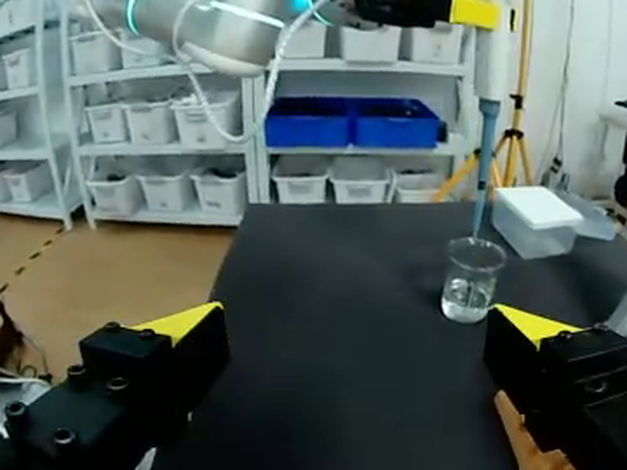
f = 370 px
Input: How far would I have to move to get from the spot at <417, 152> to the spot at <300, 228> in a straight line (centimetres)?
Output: 129.6 cm
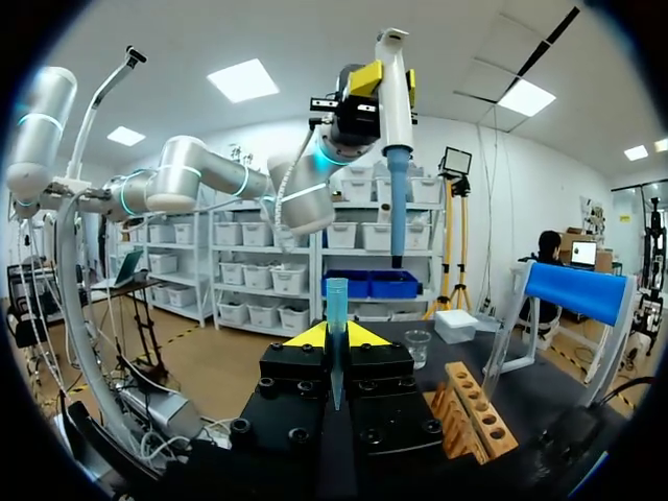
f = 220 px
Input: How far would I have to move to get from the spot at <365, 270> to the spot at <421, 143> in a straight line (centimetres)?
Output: 166.2 cm
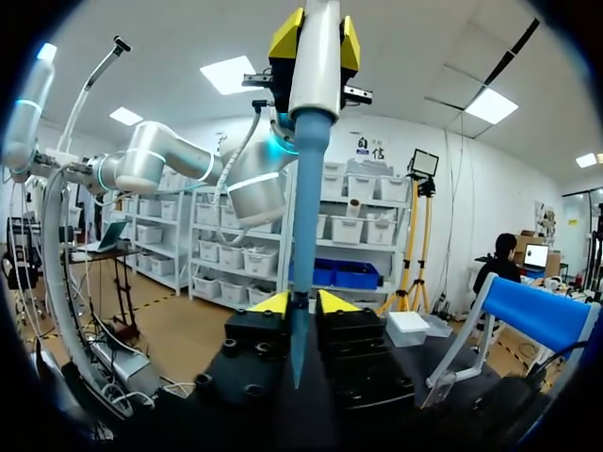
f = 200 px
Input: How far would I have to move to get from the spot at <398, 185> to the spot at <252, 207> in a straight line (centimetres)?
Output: 172.8 cm
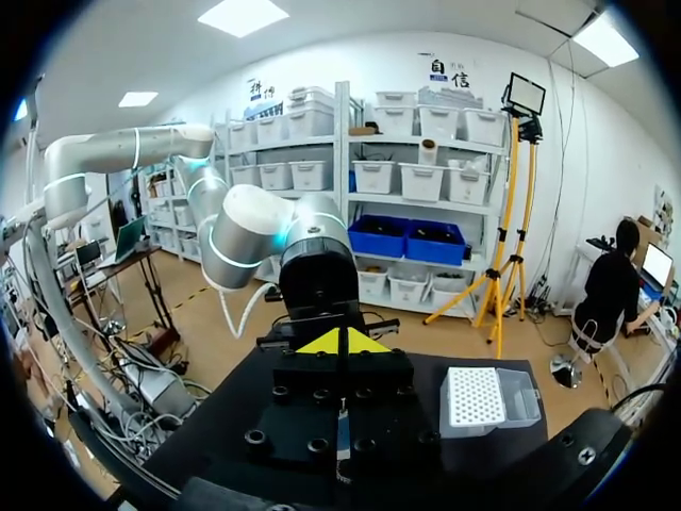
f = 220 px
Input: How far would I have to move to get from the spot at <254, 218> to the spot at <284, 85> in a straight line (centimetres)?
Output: 243.1 cm
